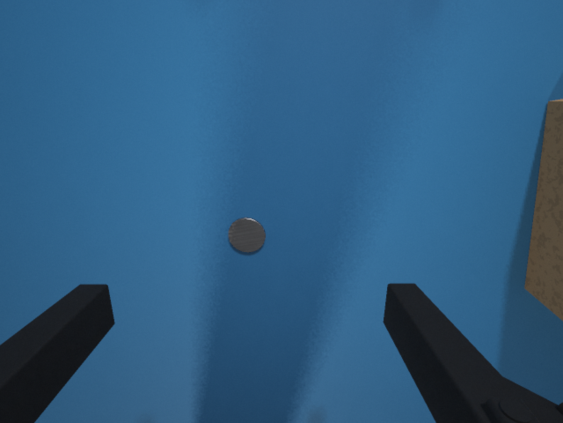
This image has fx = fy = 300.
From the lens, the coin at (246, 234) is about 18.7 cm away.
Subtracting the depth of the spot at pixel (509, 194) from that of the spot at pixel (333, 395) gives 6.3 cm.
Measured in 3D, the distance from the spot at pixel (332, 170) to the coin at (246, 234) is 6.5 cm.
